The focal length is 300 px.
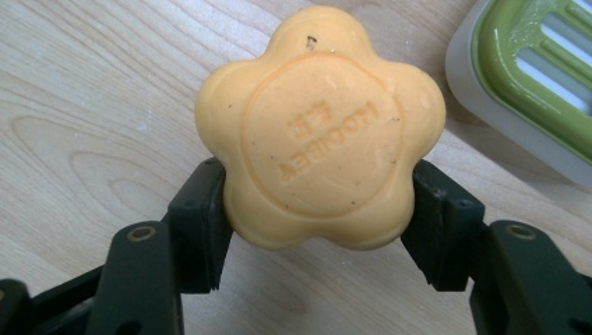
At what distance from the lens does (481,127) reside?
13.5cm

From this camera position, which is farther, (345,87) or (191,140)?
(191,140)

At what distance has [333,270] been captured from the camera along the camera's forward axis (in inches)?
5.39

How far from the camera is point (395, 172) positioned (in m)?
0.073

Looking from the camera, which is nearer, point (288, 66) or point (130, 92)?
point (288, 66)

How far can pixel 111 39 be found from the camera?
0.133 meters

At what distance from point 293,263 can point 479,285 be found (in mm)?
81

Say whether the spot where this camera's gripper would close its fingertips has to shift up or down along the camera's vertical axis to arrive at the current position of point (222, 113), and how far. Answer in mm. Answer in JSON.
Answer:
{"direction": "up", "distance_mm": 19}

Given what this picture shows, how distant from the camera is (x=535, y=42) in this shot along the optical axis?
122 millimetres

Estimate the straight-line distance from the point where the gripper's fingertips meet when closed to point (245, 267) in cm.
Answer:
5.5

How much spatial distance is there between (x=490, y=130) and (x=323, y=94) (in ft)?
0.346

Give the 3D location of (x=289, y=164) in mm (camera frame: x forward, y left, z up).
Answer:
(71, 1, 1)

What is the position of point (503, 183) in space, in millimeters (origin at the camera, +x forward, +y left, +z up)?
(136, -94, -7)

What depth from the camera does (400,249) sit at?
13.7 cm

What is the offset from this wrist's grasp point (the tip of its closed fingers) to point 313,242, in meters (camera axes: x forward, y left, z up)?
(0.024, 0.001, -0.027)

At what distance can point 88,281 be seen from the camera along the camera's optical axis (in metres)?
0.064

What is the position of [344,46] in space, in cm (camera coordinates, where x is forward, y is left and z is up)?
(7.0, -1.1, 2.8)

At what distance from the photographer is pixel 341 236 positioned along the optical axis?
0.075 metres

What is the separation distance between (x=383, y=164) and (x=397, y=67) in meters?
0.024

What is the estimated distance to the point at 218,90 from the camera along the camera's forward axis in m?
0.073

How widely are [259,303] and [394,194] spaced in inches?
3.67

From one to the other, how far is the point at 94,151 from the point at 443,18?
16.5 cm

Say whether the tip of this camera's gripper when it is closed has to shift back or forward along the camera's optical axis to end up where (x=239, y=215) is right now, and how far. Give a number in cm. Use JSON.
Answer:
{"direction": "back", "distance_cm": 3.6}

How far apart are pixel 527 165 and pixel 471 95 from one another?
5.0 cm
